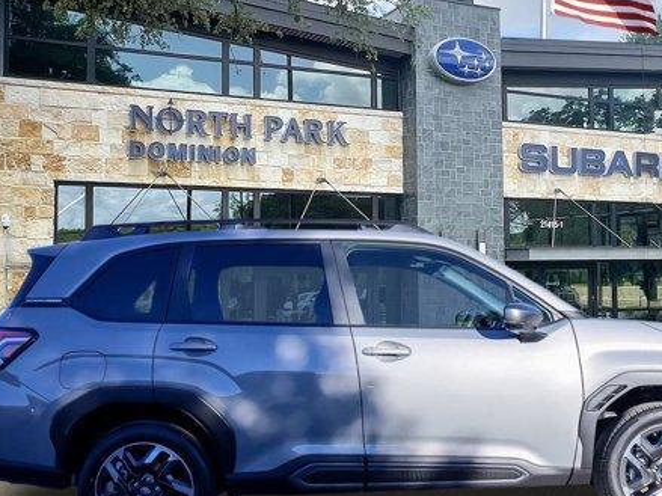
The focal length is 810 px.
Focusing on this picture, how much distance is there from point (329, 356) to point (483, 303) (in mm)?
1014

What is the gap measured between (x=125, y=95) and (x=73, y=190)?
1.80 m

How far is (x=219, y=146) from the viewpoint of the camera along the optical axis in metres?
14.5

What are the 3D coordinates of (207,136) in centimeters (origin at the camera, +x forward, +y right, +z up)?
(1440, -215, 195)

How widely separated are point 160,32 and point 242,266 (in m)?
8.68

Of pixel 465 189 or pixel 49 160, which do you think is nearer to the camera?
pixel 49 160

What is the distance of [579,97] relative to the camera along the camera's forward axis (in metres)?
18.3

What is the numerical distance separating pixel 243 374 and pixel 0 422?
4.52ft

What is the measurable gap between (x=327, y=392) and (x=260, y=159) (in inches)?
420

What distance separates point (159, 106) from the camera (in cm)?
1405

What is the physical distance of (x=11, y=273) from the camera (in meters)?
12.7

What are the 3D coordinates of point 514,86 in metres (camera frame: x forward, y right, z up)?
(17.89, 4.10, 3.59)

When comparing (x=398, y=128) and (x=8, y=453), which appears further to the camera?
(x=398, y=128)

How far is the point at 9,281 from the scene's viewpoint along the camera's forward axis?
1266cm

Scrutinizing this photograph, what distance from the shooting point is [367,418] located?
4502 millimetres

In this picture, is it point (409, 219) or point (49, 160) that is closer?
point (49, 160)

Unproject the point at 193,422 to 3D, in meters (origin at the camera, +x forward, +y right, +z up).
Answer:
(4.64, -0.78, -1.00)

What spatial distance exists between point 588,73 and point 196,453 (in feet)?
53.2

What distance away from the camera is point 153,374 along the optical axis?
4552 mm

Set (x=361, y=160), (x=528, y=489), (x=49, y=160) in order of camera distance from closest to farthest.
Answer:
(x=528, y=489) < (x=49, y=160) < (x=361, y=160)

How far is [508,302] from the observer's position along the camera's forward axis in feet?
16.0

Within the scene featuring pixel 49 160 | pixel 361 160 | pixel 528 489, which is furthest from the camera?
pixel 361 160

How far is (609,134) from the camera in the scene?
59.3ft
